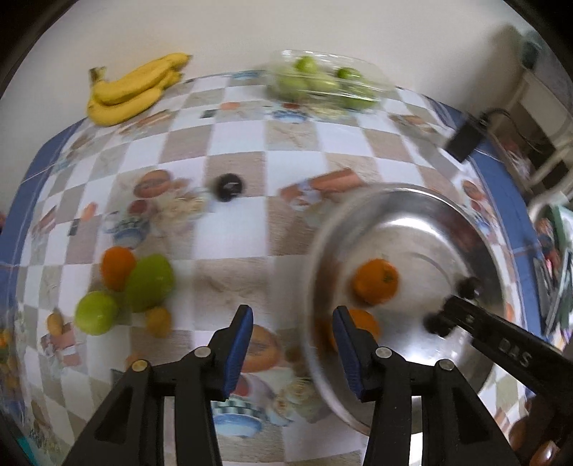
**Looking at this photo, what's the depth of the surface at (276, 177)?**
21.5 cm

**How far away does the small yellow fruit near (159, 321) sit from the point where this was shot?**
14.1 cm

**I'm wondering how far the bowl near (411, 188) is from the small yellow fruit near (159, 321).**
25.0 cm

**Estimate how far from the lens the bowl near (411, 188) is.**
18.5 cm

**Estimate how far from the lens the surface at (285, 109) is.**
26.1 cm

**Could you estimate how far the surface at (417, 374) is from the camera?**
6.3 cm

